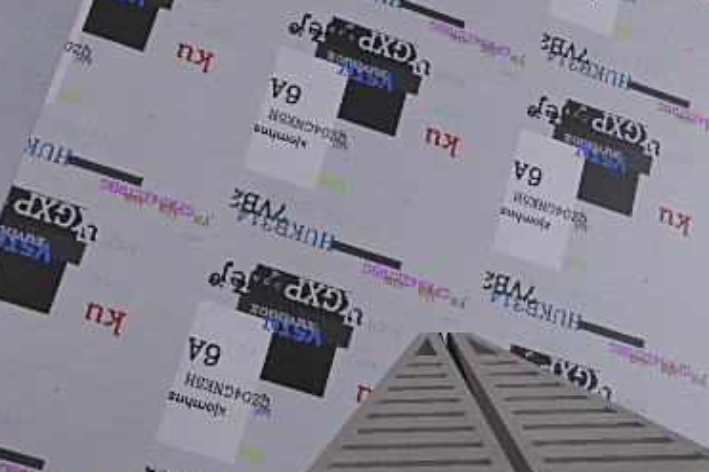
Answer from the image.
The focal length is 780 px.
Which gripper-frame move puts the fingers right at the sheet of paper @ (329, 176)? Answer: left: 1.6 cm / up: 0.5 cm / forward: 7.8 cm
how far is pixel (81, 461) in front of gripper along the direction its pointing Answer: 3.2 cm
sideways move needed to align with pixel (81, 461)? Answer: left: 8.1 cm
